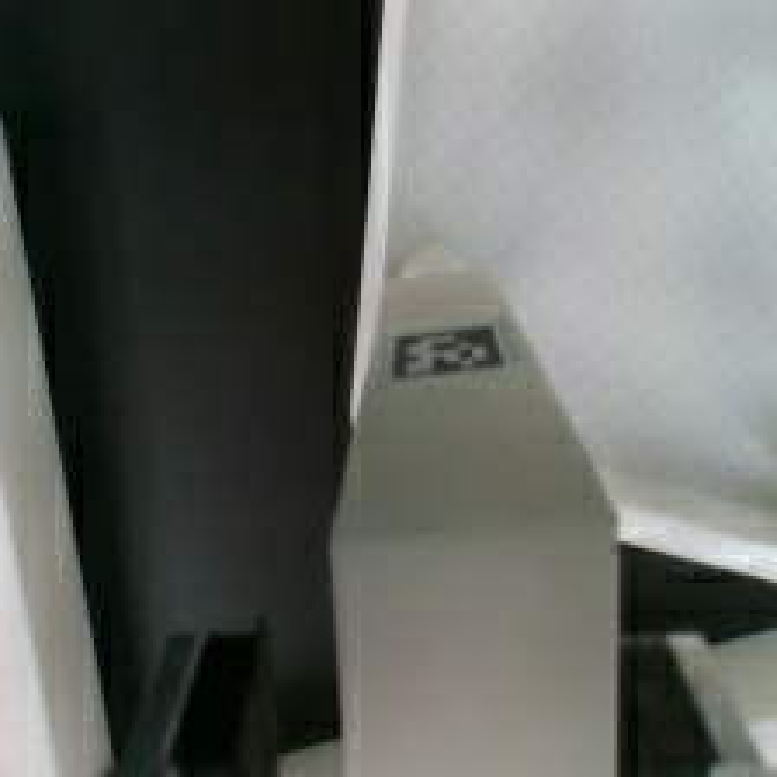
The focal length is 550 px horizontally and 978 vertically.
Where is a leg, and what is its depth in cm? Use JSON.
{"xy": [470, 556], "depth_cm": 6.0}
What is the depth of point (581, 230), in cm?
19.2
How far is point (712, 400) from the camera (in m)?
0.200
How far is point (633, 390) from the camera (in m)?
0.199
